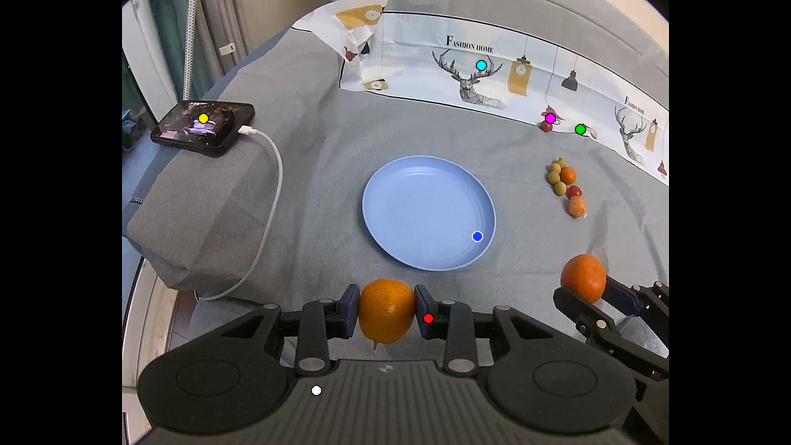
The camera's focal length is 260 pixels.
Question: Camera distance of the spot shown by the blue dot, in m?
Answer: about 0.354 meters

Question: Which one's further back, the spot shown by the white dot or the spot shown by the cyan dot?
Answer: the spot shown by the cyan dot

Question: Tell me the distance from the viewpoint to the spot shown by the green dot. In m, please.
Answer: about 0.512 meters

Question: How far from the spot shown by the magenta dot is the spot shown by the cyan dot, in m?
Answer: about 0.233 meters

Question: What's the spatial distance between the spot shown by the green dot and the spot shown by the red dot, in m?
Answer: about 0.726 meters

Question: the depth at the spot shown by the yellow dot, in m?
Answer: about 0.222 meters

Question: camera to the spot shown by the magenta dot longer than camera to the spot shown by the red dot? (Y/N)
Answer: Y

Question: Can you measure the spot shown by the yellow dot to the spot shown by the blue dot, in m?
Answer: about 0.399 meters

